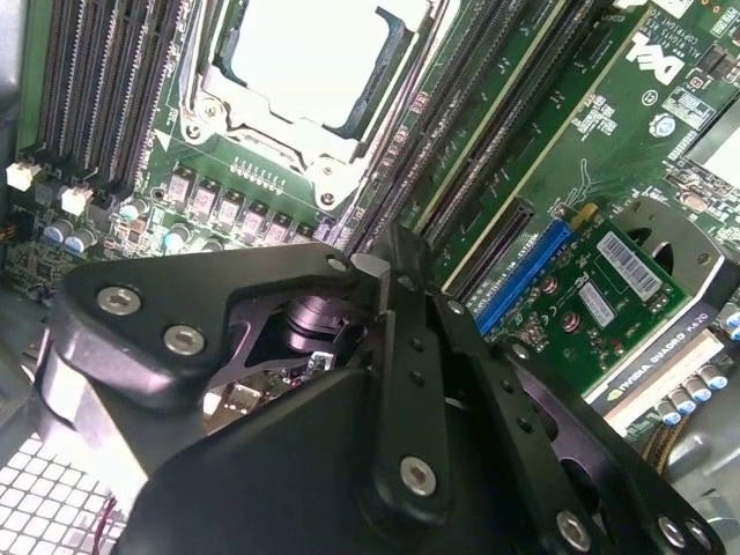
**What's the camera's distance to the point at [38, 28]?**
roughly 156 mm

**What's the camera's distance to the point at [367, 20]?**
roughly 144 mm

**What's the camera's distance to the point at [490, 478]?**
roughly 79 mm

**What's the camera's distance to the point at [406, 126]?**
roughly 166 mm

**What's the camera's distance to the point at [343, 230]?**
roughly 190 mm

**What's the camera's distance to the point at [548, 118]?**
roughly 145 mm

